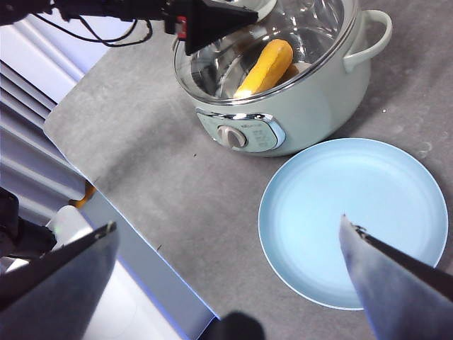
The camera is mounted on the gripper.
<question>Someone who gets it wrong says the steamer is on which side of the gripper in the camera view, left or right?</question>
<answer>left</answer>
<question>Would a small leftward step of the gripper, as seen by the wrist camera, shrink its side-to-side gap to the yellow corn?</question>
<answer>no</answer>
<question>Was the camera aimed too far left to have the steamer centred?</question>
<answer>yes</answer>
